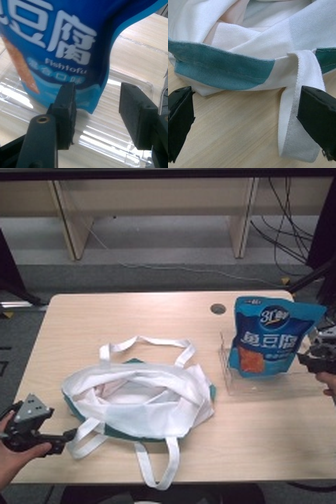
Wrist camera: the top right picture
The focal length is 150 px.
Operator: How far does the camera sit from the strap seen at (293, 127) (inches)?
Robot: About 3.7 in.
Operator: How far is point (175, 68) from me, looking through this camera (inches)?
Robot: About 5.8 in.
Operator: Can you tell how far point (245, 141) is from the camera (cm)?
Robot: About 16.2 cm.
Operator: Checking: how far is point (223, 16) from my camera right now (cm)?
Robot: About 17.0 cm.
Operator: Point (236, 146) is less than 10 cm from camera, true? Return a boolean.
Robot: False
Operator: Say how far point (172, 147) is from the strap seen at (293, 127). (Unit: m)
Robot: About 0.067 m.
